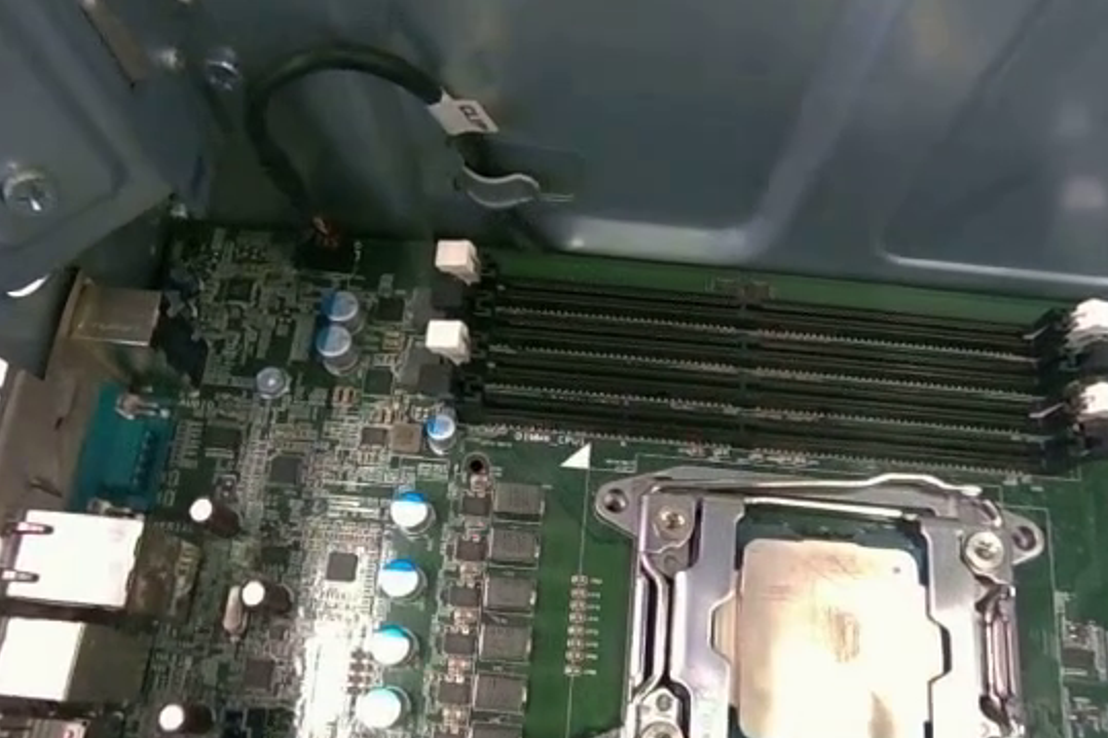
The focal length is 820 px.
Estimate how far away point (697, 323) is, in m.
0.196
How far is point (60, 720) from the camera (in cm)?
15.4
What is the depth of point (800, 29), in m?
0.137
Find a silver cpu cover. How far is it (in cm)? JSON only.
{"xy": [825, 642], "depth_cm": 17.0}
